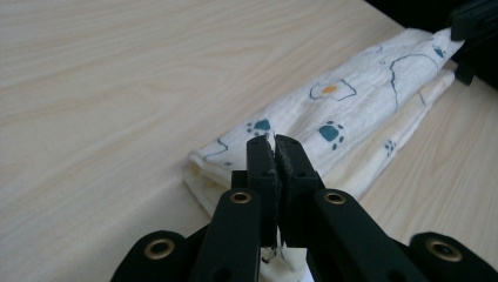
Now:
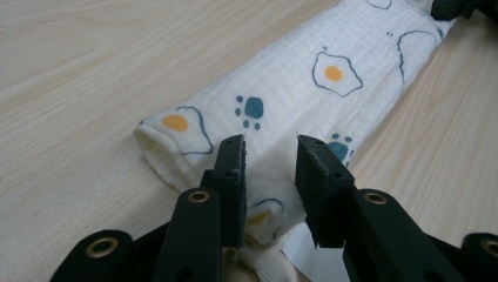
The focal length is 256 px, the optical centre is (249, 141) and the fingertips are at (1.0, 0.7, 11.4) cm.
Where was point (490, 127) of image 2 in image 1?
[490, 189]
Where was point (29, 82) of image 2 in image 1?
[110, 138]
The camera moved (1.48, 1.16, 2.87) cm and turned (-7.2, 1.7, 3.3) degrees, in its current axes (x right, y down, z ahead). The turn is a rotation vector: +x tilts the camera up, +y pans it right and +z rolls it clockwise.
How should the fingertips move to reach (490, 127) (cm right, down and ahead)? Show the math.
Same point in image 1: (490, 189)
Lens distortion: small
Corrected for the turn = (490, 189) rotated by (7.2, -1.7, -3.3) degrees = (475, 142)
Parallax in x = 475 - 490 = -15 px
Pixels from centre = 475 - 249 = 226 px
Depth = (focal length * move right - pixels from centre * move ahead) / parallax = (256 * 1.48 - 226 * 2.87) / (-15) = (378.88 - 648.62) / (-15) = -269.74 / (-15) = 18.0 cm
Right of the camera ~ 17.1 cm
Down from the camera ~ -1.0 cm
From the fingertips = (right, down, depth) - fingertips = (17.1, -1.0, 18.0) - (1.0, 0.7, 11.4) = (16.1, -1.7, 6.6) cm
Would closing now pinch that exact spot? no
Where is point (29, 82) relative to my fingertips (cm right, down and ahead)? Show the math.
Same point in image 1: (110, 138)
Lens distortion: small
Corrected for the turn = (110, 138) rotated by (7.2, -1.7, -3.3) degrees = (98, 114)
Parallax in x = 98 - 29 = 69 px
Pixels from centre = 98 - 249 = -151 px
Depth = (focal length * move right - pixels from centre * move ahead) / parallax = (256 * 1.48 - (-151) * 2.87) / 69 = (378.88 - (-433.37)) / 69 = 812.25 / 69 = 11.8 cm
Right of the camera = (x - centre x) * depth / focal length = (29 - 249) * 11.8 / 256 = -10.1 cm
Down from the camera = (y - centre y) * depth / focal length = (82 - 141) * 11.8 / 256 = -2.7 cm
From the fingertips = (right, down, depth) - fingertips = (-10.1, -2.7, 11.8) - (1.0, 0.7, 11.4) = (-11.1, -3.4, 0.4) cm
Would closing now pinch that exact spot? no
